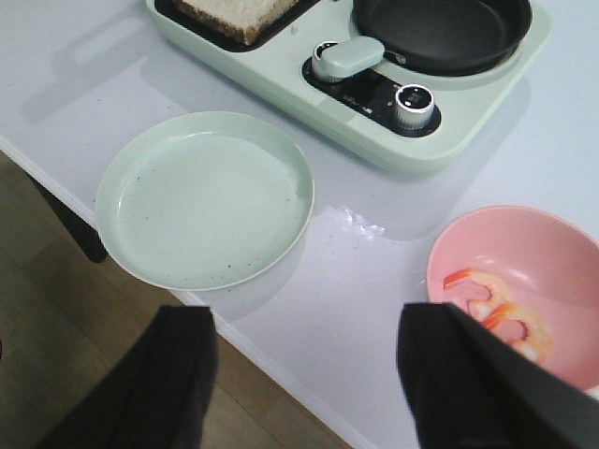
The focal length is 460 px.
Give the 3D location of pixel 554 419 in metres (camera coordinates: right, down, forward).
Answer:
(0.038, 0.030, 0.068)

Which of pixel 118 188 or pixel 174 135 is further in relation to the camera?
pixel 174 135

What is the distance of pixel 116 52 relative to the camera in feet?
1.719

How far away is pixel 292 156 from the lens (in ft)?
1.390

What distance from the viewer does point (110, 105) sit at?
48.1cm

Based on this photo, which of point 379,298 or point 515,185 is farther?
point 515,185

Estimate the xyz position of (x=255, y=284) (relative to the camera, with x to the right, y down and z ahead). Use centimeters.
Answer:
(-3.4, 5.8, 37.3)

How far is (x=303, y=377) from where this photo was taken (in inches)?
13.29

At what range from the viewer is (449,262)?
35.0 cm

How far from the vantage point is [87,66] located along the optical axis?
1.681 feet

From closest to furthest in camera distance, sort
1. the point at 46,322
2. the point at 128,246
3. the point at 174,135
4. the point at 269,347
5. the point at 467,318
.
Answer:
the point at 467,318
the point at 269,347
the point at 128,246
the point at 174,135
the point at 46,322

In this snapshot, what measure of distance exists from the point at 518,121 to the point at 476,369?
44.0cm

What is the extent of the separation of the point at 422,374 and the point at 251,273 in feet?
0.933

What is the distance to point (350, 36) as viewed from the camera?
0.444 m

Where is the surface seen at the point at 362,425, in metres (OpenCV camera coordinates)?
(0.046, 0.146, 0.321)

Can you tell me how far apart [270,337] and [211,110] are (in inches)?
9.67

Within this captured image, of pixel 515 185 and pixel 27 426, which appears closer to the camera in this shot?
pixel 515 185

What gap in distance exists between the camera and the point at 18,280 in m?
1.262

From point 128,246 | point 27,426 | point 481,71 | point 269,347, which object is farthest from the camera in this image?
point 27,426

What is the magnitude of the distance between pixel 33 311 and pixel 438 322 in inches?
53.00

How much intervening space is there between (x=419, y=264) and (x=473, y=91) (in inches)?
6.23

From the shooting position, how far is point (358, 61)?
365mm

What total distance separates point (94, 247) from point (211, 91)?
2.826ft
